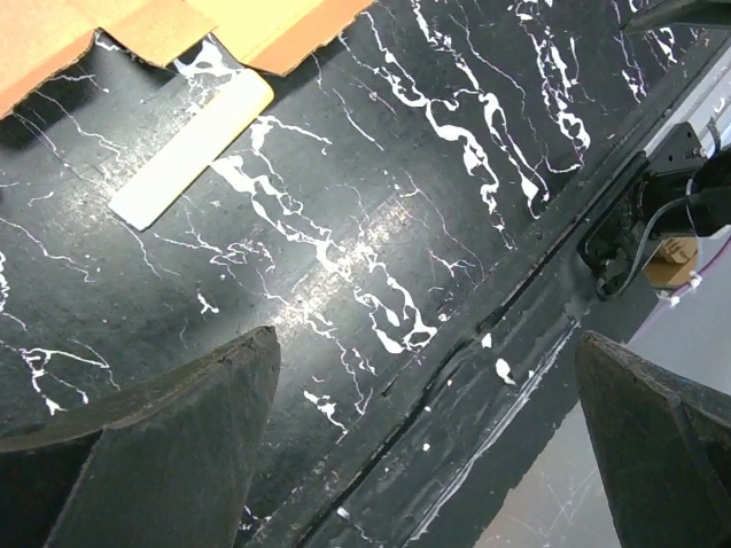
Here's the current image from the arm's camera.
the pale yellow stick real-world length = 11.7 cm
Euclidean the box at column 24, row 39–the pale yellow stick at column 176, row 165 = 9.3 cm
